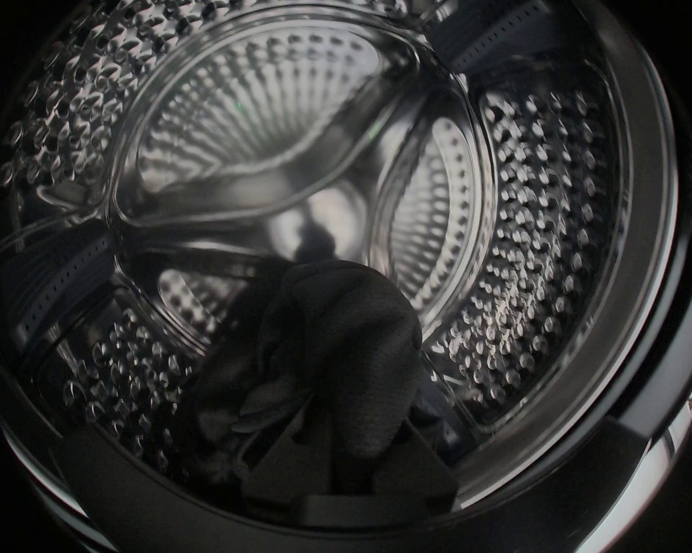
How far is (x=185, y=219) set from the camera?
0.469 feet

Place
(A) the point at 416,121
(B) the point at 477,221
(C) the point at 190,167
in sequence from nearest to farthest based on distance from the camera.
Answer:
(C) the point at 190,167, (A) the point at 416,121, (B) the point at 477,221

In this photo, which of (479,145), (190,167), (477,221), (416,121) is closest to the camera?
(190,167)

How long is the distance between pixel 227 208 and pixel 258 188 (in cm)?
3.4

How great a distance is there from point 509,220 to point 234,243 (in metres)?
0.338

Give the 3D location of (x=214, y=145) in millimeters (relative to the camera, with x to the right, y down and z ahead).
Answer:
(-115, -115, 124)

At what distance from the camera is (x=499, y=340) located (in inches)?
8.02

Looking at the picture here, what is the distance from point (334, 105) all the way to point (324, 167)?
2.50 inches

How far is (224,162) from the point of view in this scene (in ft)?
0.431

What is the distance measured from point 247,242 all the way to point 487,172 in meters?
0.318

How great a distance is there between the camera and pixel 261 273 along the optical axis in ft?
0.574

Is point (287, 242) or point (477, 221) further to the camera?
point (477, 221)

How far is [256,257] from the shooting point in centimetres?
16.5

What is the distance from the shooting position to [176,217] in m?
0.141

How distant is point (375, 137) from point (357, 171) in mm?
38

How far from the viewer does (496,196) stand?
21.2cm

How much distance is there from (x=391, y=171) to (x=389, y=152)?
0.061 ft

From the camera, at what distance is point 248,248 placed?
0.524 feet

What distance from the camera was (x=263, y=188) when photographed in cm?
14.1

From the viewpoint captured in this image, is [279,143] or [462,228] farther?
[462,228]

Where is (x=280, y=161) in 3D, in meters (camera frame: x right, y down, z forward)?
(-0.054, -0.097, 0.138)

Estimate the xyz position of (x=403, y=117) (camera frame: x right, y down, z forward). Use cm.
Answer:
(5.8, -15.9, 14.7)

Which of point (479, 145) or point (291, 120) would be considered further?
point (479, 145)
